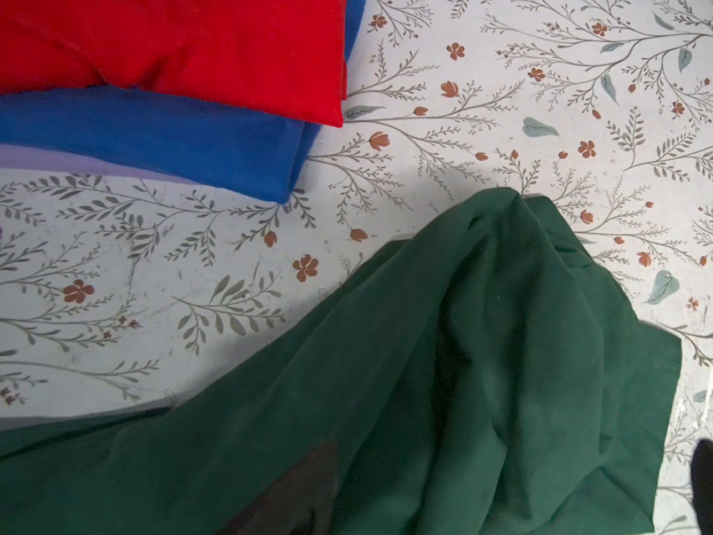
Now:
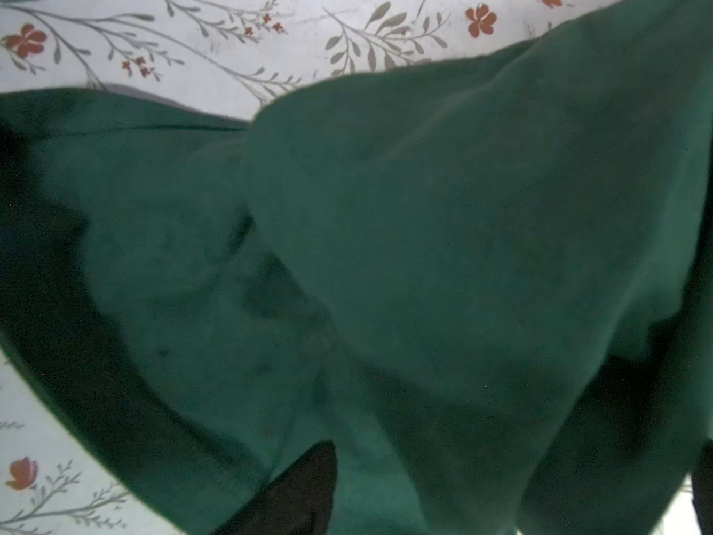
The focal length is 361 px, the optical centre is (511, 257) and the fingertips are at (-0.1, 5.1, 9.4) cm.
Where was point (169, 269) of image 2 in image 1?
out of view
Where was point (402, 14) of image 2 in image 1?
[240, 281]
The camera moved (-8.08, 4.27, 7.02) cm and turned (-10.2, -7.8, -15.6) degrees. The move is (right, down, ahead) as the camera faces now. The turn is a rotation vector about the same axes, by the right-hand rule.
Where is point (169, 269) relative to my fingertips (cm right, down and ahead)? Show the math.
Same point in image 1: out of view, so can't triangulate
Depth by eye ≈ 14.9 cm
Right of the camera = (x − centre x) × depth ÷ focal length = (169 − 511) × 14.9 ÷ 361 = -14.1 cm
Down from the camera = (y − centre y) × depth ÷ focal length = (269 − 257) × 14.9 ÷ 361 = 0.5 cm
Offset = (right, down, depth) − fingertips = (-14.1, 0.5, 14.9) − (-0.1, 5.1, 9.4) = (-14.0, -4.6, 5.5) cm
If I closed now, would that point be between the fingertips? no
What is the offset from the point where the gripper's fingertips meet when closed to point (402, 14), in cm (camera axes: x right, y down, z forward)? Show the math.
Same point in image 1: (240, 281)
Lens distortion: small, but non-square pixels can throw off triangulation
Depth by eye ≈ 18.2 cm
Right of the camera ≈ -5.5 cm
Down from the camera ≈ -11.5 cm
Offset = (right, down, depth) − fingertips = (-5.5, -11.5, 18.2) − (-0.1, 5.1, 9.4) = (-5.4, -16.6, 8.8) cm
If I closed now, would that point be between the fingertips? no
